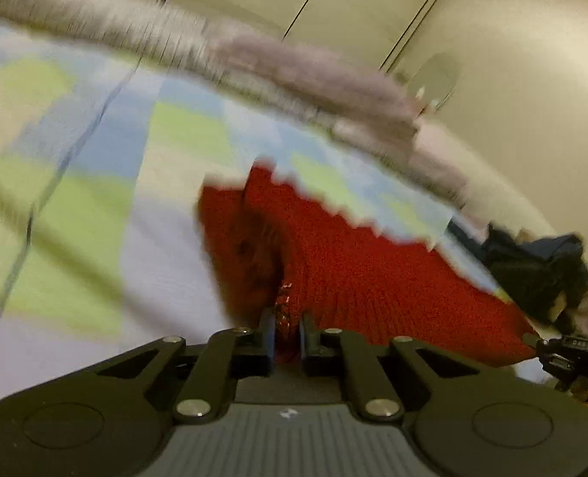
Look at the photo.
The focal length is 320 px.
Q: What's the camera's distance to the checked bedspread at (79,204)?
A: 214 mm
Q: Checking: how far is the point at (531,233) from my camera right now?
A: 1069 mm
Q: Could you estimate how far the point at (133,16) is from the camera?
A: 590 mm
Q: i need the depth for the point at (510,138)
A: 1383 mm
Q: Give me the range from the camera to the point at (53,186).
A: 208 mm
